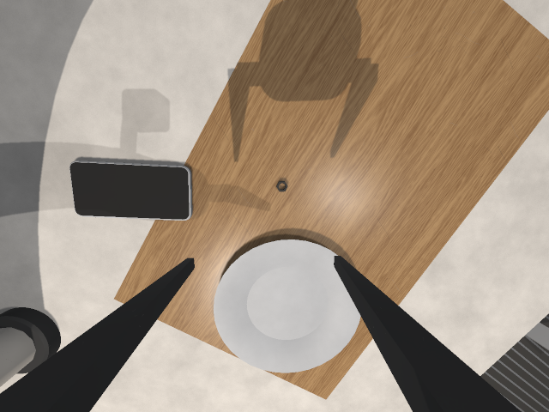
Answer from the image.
Depth reading at the point at (515, 338) in mm? Answer in a sentence. Answer: The depth is 338 mm.
Depth reading at the nut at (284, 189) in mm? Tell me briefly. Answer: 275 mm from the camera.
How far off is the phone at (131, 190) from whoever took this picture in mm? Tell me briefly. Answer: Depth: 267 mm.
How far apart, point to point, are the nut at (284, 189) and the phone at (131, 190) in mm? Tell me briefly. Answer: Around 188 mm.
Along the viewing direction, how far away is the point at (436, 20) in mm? Tell me briefly. Answer: 251 mm from the camera.
